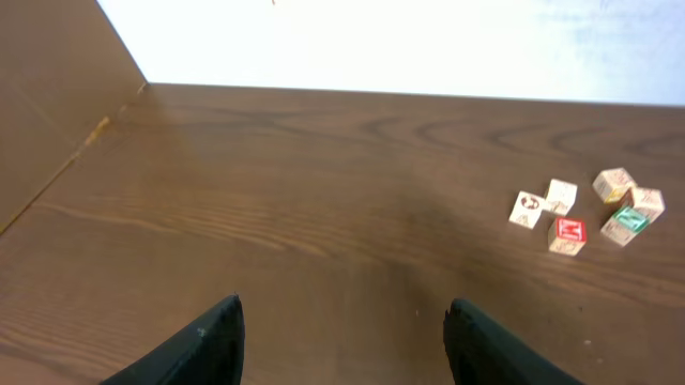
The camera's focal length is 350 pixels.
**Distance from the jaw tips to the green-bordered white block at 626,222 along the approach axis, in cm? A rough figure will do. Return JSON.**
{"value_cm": 27}

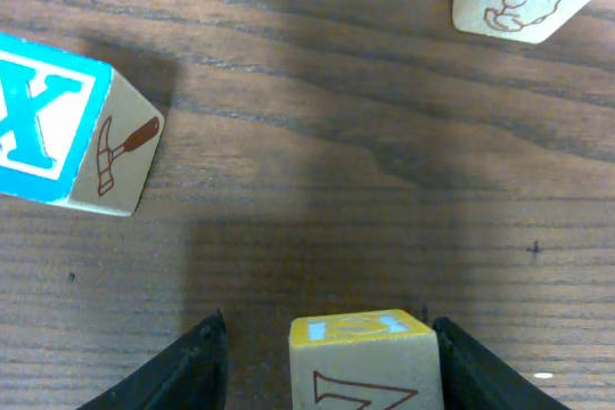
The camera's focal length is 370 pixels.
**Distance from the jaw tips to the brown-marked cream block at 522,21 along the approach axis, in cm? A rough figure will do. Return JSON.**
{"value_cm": 5}

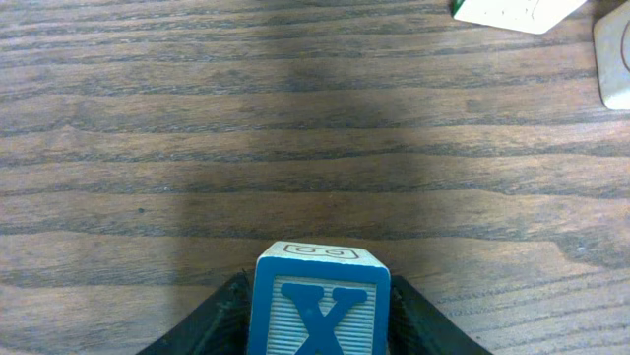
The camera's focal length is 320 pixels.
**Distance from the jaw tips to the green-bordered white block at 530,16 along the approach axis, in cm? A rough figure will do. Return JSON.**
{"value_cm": 4}

